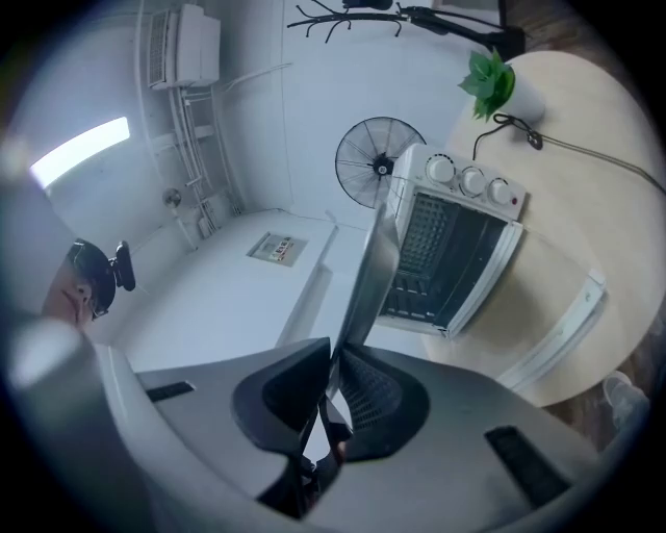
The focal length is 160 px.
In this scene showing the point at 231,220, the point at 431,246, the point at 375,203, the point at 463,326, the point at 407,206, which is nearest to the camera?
the point at 407,206

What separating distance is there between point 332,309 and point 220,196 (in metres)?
2.124

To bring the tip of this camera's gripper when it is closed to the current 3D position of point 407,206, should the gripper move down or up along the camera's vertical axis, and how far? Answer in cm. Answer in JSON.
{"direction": "up", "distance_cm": 14.9}

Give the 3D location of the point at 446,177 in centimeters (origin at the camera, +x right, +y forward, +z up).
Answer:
(18.1, 20.1, 13.3)

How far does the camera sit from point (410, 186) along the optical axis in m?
0.240

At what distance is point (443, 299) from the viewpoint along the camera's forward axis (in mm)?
410

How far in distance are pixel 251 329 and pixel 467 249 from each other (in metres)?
1.266

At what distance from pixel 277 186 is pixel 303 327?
1.758 m

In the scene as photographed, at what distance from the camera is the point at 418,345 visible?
1.091 m

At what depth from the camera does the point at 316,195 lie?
185.2 centimetres

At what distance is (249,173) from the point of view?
184.1 centimetres

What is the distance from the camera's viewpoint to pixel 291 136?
1442 mm

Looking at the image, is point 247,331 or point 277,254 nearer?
point 247,331

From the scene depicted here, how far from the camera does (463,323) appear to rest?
0.312m

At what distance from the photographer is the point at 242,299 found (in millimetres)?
1180

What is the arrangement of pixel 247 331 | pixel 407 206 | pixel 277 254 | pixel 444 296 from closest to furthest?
pixel 407 206, pixel 444 296, pixel 247 331, pixel 277 254

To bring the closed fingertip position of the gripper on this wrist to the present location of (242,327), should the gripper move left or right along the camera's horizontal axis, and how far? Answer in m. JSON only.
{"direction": "left", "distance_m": 0.653}

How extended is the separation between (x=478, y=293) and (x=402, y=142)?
121.8cm

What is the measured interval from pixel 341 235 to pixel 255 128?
66.55 inches

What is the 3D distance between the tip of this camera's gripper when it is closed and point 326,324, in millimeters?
1225

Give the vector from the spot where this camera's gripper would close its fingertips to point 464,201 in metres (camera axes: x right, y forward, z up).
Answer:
(0.246, 0.120, 0.161)

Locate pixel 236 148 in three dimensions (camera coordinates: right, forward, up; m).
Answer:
(-1.265, 1.606, 1.474)

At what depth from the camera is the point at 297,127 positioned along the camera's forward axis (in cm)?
136.0

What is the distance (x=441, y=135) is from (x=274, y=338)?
219.5cm

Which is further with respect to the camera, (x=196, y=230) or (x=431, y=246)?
(x=196, y=230)

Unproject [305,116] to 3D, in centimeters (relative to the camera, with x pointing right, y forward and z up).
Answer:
(-28.5, 126.1, 148.6)

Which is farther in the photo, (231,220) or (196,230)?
(231,220)
